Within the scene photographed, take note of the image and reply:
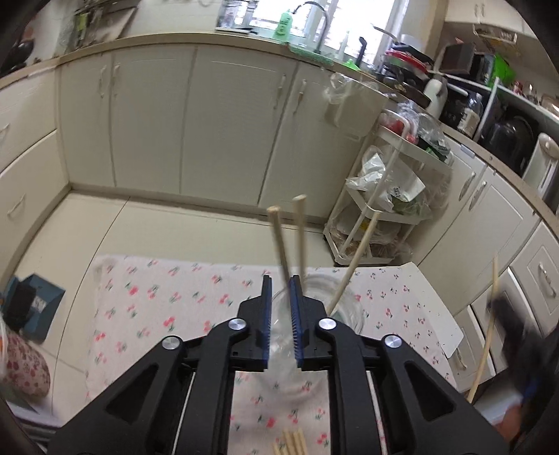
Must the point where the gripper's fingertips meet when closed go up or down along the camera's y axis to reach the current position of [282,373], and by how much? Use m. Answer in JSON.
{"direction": "down", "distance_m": 0.127}

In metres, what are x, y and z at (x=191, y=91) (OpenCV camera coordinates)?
(-0.314, -0.498, 0.626)

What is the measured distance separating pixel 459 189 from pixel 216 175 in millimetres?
1062

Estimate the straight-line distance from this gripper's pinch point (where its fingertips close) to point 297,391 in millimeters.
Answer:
159

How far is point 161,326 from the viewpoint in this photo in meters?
0.200

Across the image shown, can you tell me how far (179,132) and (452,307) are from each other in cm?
133.0

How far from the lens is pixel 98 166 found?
2.450ft

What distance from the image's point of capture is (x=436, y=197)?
2.509ft

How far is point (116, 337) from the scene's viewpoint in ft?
0.541

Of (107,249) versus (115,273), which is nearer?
(115,273)

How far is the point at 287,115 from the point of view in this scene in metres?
0.724

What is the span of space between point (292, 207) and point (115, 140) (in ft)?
2.957

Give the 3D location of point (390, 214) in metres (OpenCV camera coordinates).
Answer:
(0.436, -0.053, 0.757)

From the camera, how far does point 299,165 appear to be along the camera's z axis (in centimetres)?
87.3

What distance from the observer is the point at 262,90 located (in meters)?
0.660

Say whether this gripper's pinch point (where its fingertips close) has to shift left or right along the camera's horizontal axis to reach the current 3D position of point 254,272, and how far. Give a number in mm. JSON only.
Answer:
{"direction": "left", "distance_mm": 32}

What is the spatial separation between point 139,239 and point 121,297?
68.6 cm

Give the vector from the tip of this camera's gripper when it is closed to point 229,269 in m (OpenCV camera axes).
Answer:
(-0.067, 0.022, 0.158)

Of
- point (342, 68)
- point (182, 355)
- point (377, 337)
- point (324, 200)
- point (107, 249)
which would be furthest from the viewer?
point (324, 200)

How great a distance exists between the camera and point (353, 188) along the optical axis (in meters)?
0.775

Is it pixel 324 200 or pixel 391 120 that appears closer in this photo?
pixel 391 120

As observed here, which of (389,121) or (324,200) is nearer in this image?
(389,121)

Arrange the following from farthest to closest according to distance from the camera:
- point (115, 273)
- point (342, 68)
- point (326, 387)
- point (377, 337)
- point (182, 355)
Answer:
point (342, 68) → point (377, 337) → point (115, 273) → point (326, 387) → point (182, 355)

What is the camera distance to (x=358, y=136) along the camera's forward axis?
691mm

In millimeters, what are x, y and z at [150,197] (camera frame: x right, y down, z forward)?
(-630, -149, 921)

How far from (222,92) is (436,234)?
106.7cm

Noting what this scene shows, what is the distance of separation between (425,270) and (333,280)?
2.631ft
